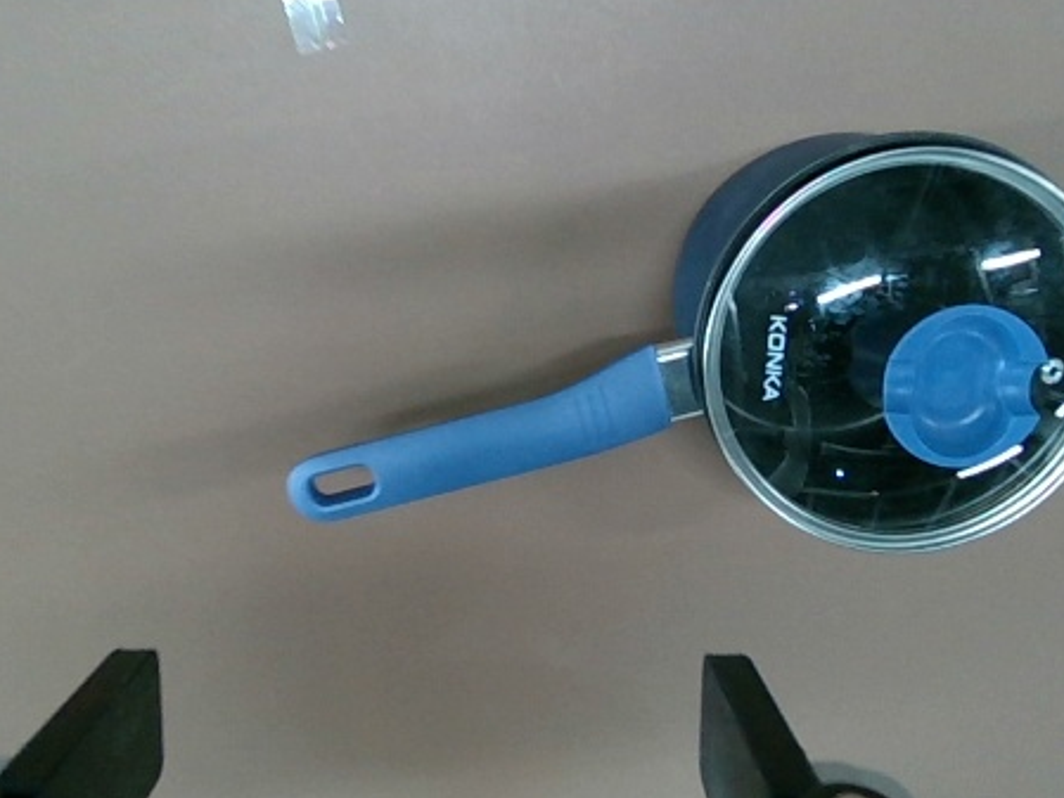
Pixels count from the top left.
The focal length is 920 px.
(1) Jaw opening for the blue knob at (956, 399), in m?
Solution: Something like 0.052 metres.
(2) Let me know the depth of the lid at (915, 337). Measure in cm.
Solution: It's about 32.9 centimetres away.
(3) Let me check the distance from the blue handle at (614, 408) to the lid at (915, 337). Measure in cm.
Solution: About 11.8 centimetres apart.
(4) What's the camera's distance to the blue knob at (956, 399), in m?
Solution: The camera is 0.333 metres from the blue knob at (956, 399).
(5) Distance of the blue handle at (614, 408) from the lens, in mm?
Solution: The depth is 380 millimetres.
